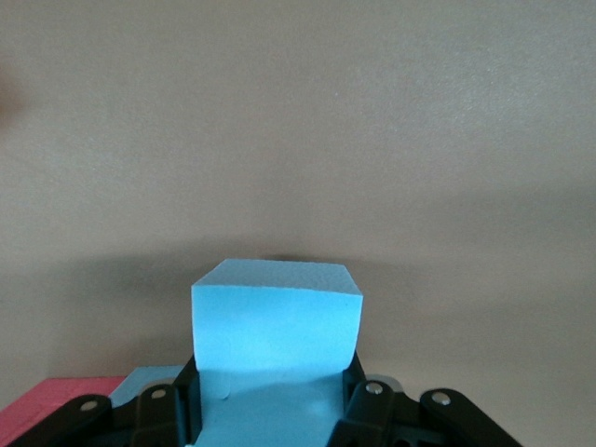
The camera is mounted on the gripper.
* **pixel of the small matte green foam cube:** can't see any small matte green foam cube
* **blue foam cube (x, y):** (275, 321)
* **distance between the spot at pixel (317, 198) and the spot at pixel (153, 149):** 96 mm
